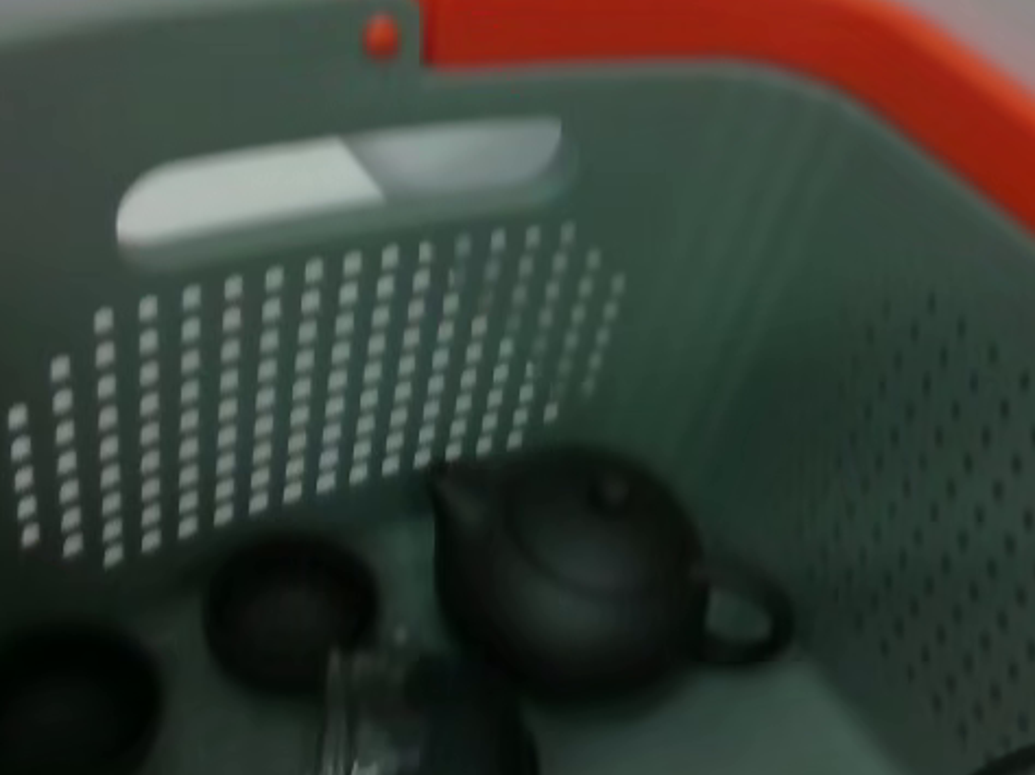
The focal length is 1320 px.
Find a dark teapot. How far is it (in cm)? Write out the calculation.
Position in the image: (575, 575)
Edges: (591, 451), (628, 690)
Size in the image = sqrt((628 - 591)^2 + (690 - 451)^2) = 242 px
Real size: about 7.1 cm
Distance = focal length * real size / size in the image = 1320 * 7.1 / 242 = 38.7 cm
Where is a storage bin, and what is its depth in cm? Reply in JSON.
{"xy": [935, 363], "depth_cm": 34.6}
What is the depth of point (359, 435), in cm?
37.8
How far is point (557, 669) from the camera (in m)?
0.37
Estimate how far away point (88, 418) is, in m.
0.32
